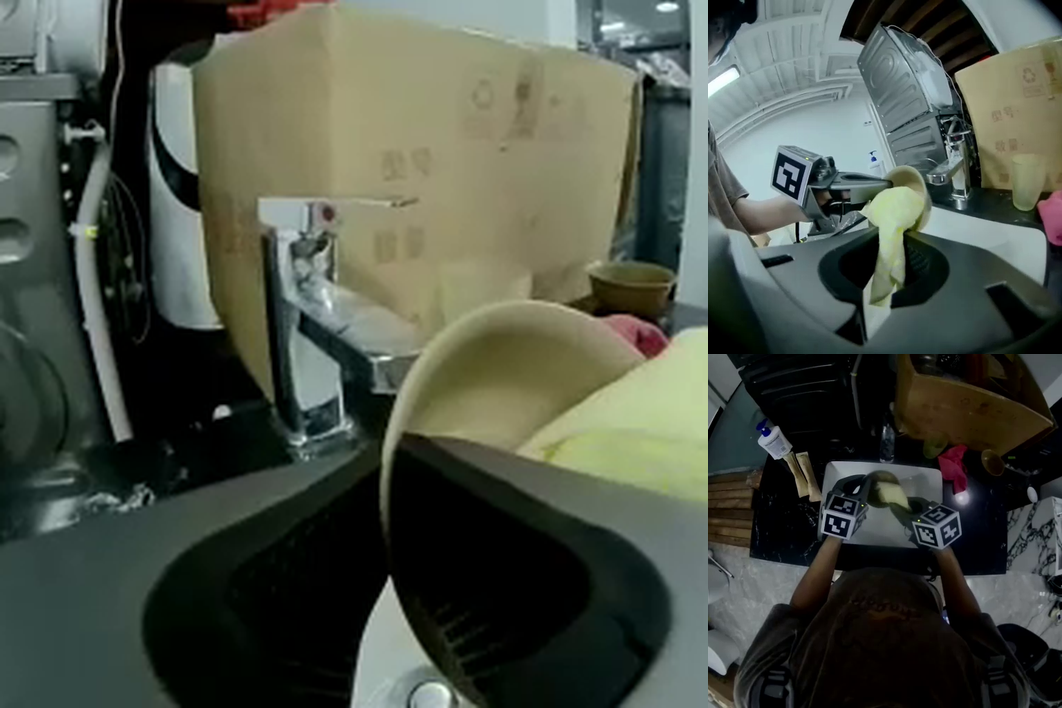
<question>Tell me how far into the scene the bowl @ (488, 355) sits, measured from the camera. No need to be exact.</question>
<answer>143 millimeters</answer>
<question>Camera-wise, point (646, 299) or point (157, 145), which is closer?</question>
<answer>point (646, 299)</answer>
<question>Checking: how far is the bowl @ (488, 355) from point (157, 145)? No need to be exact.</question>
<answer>1256 millimeters</answer>
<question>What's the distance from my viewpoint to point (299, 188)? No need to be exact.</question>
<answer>352 millimeters</answer>
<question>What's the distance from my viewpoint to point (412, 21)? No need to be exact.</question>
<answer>277 millimeters</answer>
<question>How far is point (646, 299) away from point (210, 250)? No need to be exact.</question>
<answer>642 millimeters</answer>
